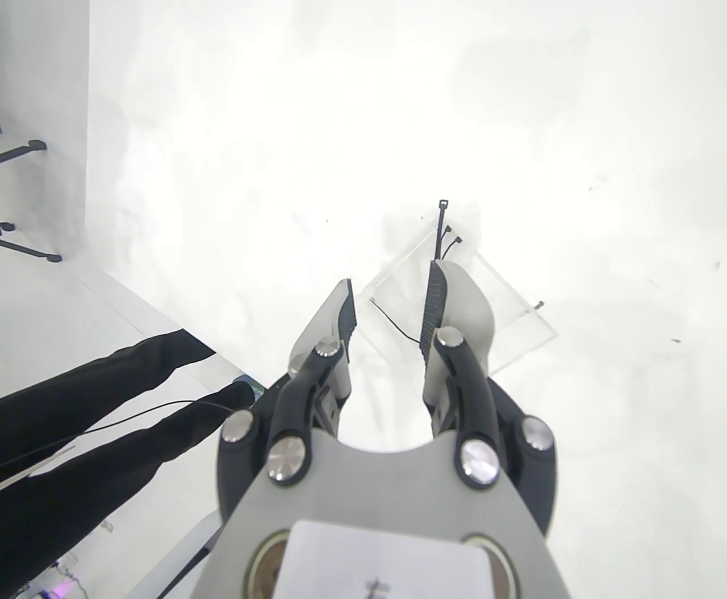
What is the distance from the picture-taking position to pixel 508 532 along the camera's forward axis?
0.156 ft

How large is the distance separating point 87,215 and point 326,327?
0.41 m

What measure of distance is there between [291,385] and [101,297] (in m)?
2.26

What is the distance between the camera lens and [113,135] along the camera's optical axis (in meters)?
0.27

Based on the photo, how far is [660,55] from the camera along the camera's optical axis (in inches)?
5.10

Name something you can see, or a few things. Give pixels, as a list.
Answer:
- black zip tie [440,227]
- clear plate [520,309]

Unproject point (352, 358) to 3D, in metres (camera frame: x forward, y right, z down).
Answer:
(0.228, -0.029, 0.070)

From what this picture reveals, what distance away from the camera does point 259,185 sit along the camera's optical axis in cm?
22.3

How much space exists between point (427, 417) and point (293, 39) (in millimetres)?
314

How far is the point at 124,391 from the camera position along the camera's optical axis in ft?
2.32

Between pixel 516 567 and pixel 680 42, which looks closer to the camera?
pixel 516 567

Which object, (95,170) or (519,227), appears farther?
(95,170)

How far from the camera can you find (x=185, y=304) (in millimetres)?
285

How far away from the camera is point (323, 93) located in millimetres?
189

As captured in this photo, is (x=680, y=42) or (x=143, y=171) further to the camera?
(x=143, y=171)

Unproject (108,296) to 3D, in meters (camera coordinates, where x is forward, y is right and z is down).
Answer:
(1.534, -1.673, 0.099)

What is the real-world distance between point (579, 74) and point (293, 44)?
0.19 meters

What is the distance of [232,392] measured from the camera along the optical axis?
103.8 centimetres
